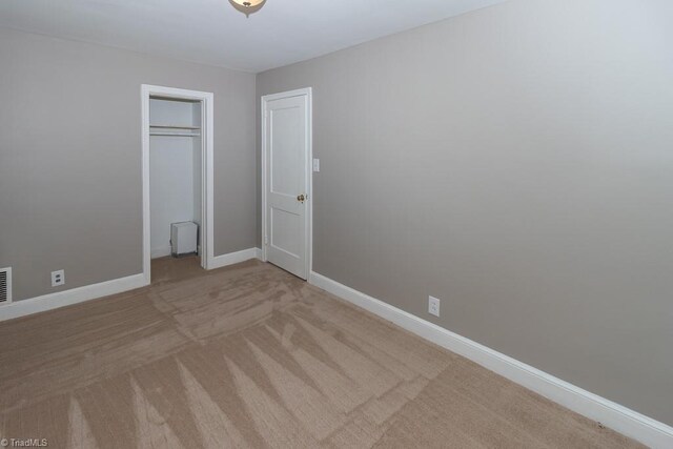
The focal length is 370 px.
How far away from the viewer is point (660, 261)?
1.78m

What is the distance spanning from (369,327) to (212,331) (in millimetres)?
1245

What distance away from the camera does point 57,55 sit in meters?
3.07

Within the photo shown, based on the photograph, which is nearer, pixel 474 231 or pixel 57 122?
pixel 474 231

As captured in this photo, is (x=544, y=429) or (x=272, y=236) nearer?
(x=544, y=429)

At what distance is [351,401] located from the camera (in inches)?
84.0

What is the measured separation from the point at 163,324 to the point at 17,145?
1.85 m

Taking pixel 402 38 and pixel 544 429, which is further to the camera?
pixel 402 38

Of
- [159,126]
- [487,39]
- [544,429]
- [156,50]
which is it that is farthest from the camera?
[159,126]

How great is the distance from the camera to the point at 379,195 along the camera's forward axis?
3109 millimetres

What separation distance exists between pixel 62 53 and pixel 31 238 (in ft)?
5.18

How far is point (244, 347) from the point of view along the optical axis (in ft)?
8.77

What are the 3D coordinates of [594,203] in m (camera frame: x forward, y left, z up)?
(1.95, -1.37, 0.11)

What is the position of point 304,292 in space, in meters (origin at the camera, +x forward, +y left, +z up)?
(3.69, 0.32, -0.69)

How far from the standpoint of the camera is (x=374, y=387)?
7.41 ft

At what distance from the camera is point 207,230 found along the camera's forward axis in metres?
4.28

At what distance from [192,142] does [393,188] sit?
9.83ft

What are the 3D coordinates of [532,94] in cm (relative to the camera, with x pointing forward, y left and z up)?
(212, -113, 75)

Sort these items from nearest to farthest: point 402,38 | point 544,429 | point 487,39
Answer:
point 544,429
point 487,39
point 402,38

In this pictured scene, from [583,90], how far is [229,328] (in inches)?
111

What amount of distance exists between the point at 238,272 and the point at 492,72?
3.22m

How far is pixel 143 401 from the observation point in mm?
2092

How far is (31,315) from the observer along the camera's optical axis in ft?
10.2
